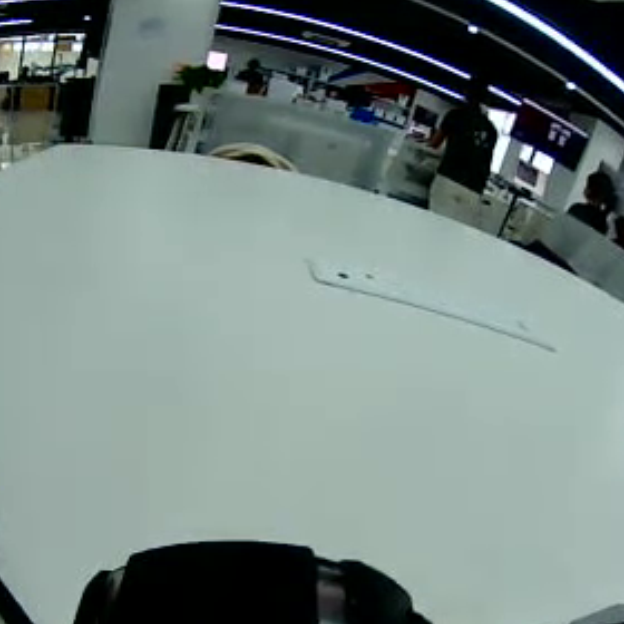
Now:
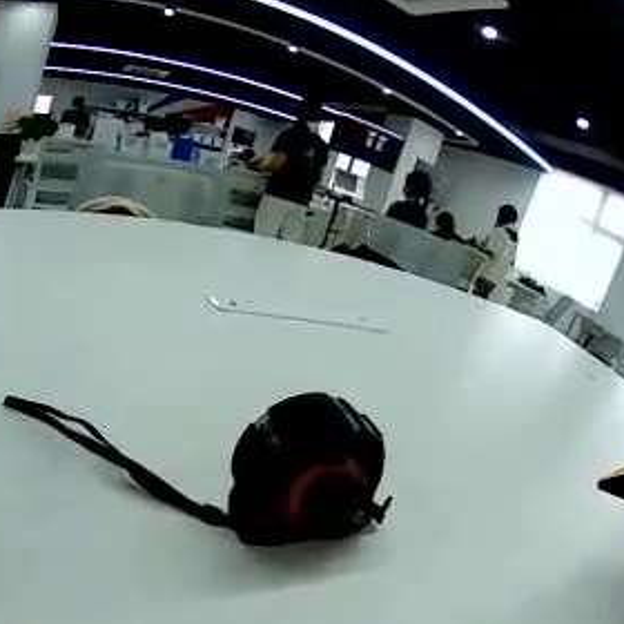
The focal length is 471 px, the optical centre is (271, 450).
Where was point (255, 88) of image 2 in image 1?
[438, 68]
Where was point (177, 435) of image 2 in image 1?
[114, 485]
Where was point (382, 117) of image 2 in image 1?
[565, 113]
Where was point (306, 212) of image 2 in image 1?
[480, 200]
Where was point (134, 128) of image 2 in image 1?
[314, 95]
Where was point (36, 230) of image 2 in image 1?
[137, 169]
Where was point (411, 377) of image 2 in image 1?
[569, 423]
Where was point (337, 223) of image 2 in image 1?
[515, 219]
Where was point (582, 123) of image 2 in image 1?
out of view
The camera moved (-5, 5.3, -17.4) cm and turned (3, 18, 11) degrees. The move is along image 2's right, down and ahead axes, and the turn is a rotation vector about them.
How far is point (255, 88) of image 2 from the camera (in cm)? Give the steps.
In image 1: (438, 68)
Lens distortion: too large to triangulate
Estimated depth ≈ 548.8 cm
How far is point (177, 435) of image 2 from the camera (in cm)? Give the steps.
In image 1: (114, 485)
Lens distortion: small
Corrected for the turn = (114, 485) rotated by (-3, -18, -11) degrees = (-63, 569)
Parallax in x = -63 - 177 = -240 px
Pixels from centre = -63 - 271 = -334 px
Depth = (focal length · move right - pixels from centre · move ahead) / parallax = (471 · (-5) - (-334) · (-17.4)) / (-240) = (-2355 - 5811.6) / (-240) = -8166.6 / (-240) = 34.0 cm
